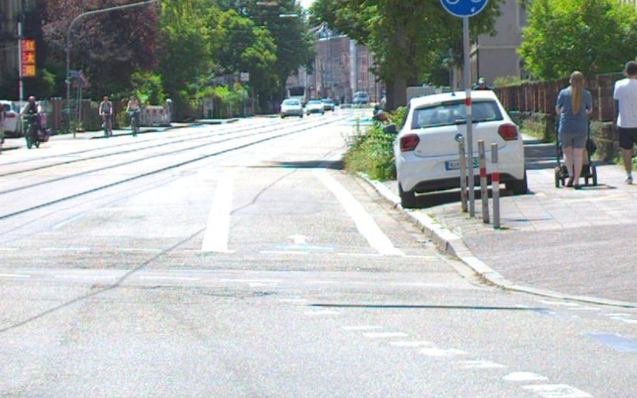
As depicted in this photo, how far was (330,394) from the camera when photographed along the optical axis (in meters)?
13.6

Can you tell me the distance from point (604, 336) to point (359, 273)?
6.65m

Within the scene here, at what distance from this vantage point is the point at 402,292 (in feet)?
69.4

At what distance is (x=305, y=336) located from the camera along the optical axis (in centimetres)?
1704

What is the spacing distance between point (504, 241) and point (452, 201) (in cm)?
903

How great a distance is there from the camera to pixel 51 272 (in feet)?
75.1

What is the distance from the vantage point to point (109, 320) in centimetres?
1827

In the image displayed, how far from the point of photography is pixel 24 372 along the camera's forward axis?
14582 millimetres

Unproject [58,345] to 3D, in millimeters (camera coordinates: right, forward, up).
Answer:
(-1554, 16241, -873)

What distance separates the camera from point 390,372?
14644mm

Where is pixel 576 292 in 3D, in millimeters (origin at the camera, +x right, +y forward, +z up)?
(2030, 21229, -735)

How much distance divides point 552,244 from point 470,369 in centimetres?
1201

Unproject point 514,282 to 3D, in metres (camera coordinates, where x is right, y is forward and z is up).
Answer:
(1.66, 22.89, -0.71)

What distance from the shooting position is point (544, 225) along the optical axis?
28742 mm

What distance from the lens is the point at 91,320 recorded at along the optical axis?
18.3m
